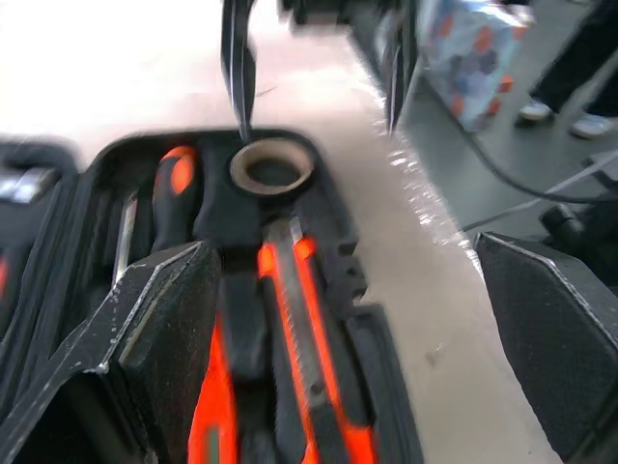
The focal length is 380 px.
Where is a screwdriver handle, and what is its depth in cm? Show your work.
Location: (175, 195)
Opposite edges: (153, 198), (196, 199)
Apparent size = √((196 − 153)² + (199 − 198)²) = 43 px
Real size ≈ 2.4 cm
Distance = focal length × real size ÷ apparent size = 380 × 2.4 ÷ 43 = 21.2 cm
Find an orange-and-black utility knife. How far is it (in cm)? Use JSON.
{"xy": [323, 425], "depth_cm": 14.2}
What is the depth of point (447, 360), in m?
0.184
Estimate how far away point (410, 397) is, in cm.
17.3
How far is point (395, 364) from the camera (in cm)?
15.2
